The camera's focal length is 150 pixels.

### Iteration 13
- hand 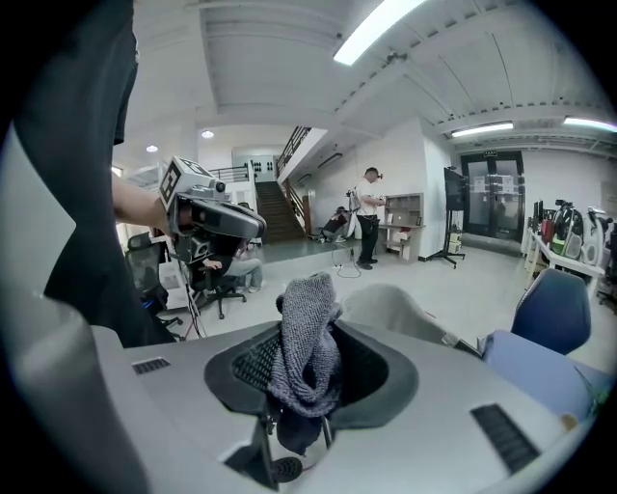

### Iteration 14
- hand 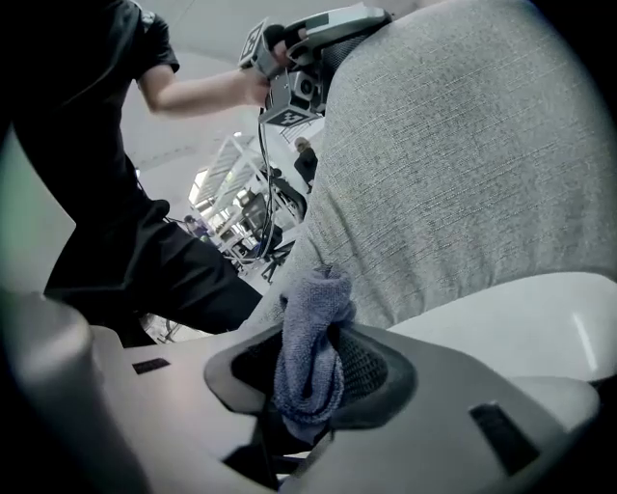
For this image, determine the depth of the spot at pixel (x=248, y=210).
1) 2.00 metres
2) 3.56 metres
1

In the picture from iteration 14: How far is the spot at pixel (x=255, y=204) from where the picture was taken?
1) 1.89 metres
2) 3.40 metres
1

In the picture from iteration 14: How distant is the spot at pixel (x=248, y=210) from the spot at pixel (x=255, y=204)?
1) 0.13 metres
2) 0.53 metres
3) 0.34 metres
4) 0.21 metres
4

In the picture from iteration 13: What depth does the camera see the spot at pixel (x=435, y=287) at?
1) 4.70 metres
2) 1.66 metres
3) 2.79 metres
2

